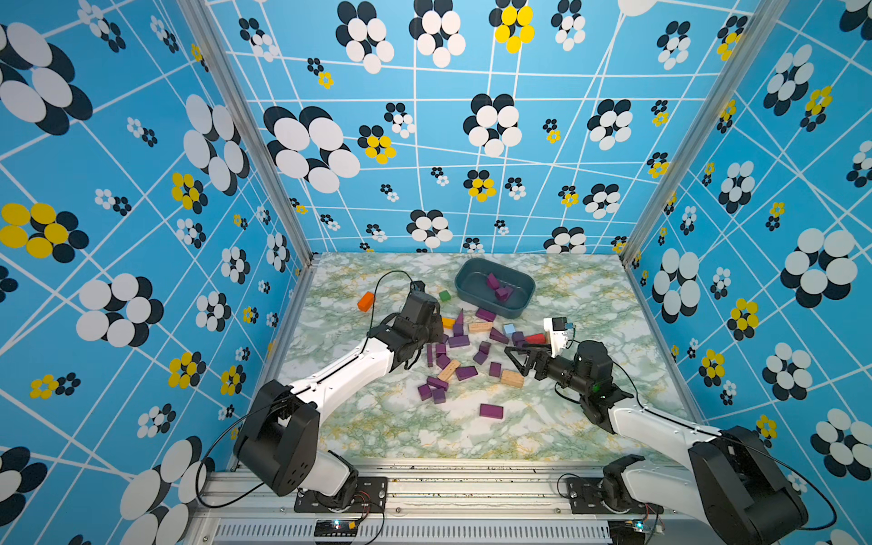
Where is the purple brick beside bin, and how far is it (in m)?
(483, 314), 1.063 m
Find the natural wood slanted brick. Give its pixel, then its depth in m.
(445, 376), 0.926 m
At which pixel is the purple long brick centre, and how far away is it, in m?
(463, 373), 0.925 m
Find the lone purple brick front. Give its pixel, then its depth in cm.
(495, 411), 86.9 cm
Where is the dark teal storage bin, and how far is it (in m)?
(523, 284), 1.103 m
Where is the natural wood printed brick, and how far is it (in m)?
(475, 327), 1.025 m
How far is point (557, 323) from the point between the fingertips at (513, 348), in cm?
13.5
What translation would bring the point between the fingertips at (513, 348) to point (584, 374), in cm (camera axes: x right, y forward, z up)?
11.4, -15.4, -2.6
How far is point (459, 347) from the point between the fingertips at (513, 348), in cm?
21.1
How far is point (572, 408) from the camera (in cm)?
88.2
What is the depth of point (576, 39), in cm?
76.0
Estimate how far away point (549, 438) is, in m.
0.84
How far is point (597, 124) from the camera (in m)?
0.90
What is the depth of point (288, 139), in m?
0.93
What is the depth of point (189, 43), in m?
0.71
